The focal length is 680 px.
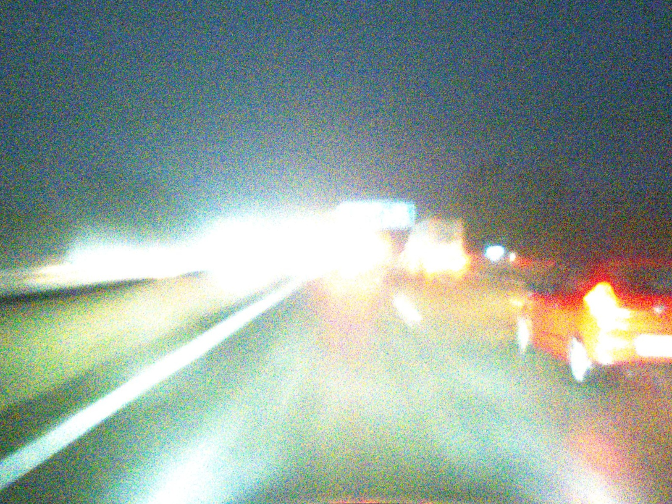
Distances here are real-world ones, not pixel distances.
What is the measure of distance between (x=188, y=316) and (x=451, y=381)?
7661 mm

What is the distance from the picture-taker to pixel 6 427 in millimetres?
5948

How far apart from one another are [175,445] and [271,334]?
664cm

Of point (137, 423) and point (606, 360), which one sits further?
point (606, 360)

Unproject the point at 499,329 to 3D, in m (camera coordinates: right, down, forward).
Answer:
(3.25, 1.47, 13.37)

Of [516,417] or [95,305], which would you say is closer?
[516,417]

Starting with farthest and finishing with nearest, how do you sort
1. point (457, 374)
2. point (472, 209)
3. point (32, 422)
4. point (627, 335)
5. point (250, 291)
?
1. point (472, 209)
2. point (250, 291)
3. point (457, 374)
4. point (627, 335)
5. point (32, 422)

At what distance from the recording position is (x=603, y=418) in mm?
6194

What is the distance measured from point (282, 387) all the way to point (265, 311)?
972cm

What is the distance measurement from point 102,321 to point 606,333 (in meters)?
6.61

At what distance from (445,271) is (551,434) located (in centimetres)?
4597

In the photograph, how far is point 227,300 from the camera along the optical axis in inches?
719

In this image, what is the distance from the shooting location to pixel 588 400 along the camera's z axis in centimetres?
707

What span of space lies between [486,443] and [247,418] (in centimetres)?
223

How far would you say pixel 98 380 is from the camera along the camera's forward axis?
8.15m

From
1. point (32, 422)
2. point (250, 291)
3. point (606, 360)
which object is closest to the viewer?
point (32, 422)

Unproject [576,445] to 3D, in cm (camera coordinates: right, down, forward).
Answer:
(204, 156, 567)

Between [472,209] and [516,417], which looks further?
[472,209]

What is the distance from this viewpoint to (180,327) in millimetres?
12988

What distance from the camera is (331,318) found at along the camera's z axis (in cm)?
1507

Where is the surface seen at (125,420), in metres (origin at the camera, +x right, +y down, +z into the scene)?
(-1.90, 1.45, 6.23)

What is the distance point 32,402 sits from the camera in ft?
22.8

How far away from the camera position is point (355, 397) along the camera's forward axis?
7.19 meters
